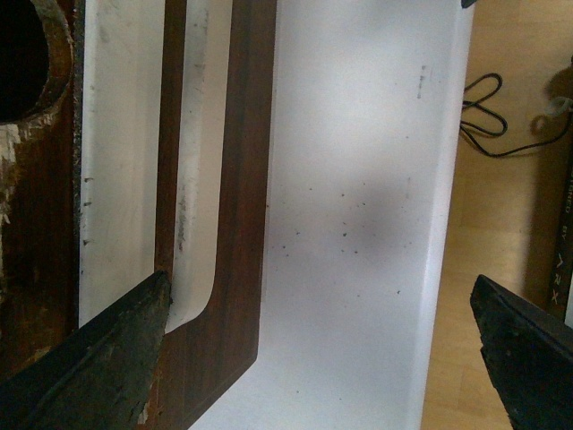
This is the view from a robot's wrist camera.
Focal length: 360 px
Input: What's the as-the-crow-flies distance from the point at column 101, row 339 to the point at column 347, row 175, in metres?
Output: approx 0.193 metres
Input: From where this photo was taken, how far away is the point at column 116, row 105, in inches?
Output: Looks like 4.0 inches.
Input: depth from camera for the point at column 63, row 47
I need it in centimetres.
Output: Roughly 9.4 centimetres from the viewpoint.
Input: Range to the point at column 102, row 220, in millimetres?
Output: Estimated at 101 millimetres.
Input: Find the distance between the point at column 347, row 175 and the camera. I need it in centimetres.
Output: Approximately 23.9 centimetres.
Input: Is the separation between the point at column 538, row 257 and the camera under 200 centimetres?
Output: yes
